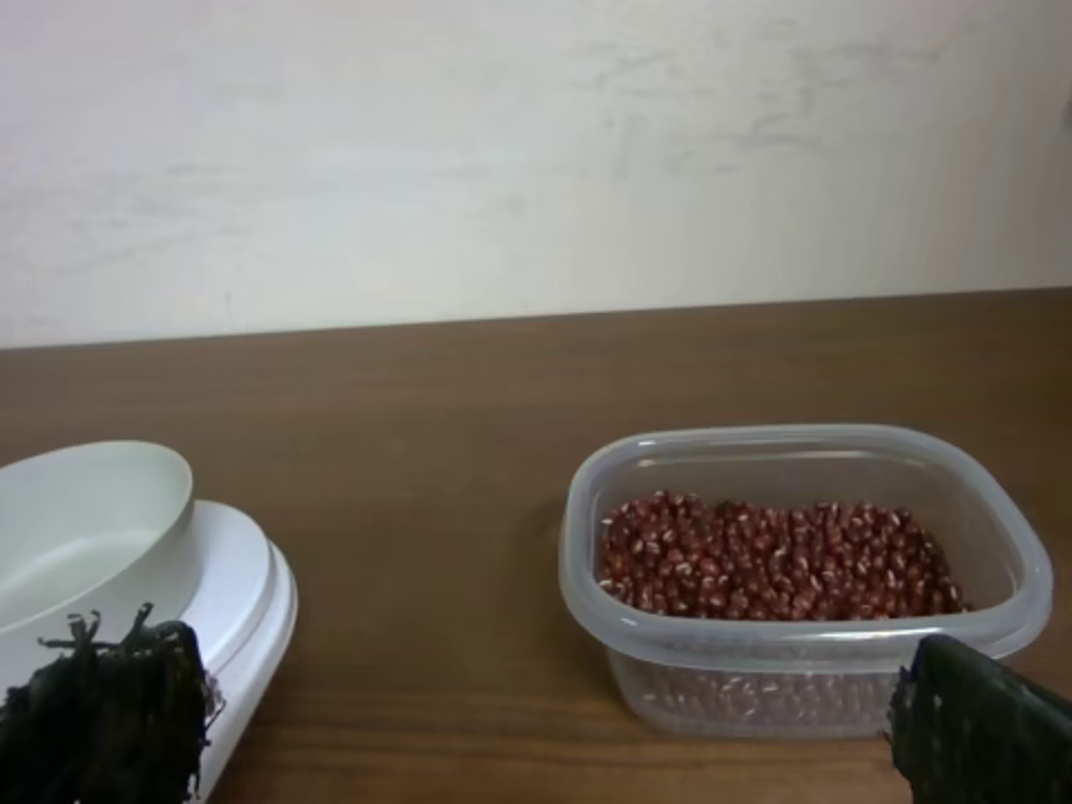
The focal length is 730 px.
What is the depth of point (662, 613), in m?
0.25
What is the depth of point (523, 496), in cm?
41.0
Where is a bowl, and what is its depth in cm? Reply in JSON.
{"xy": [718, 677], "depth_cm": 23.9}
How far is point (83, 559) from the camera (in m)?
0.33
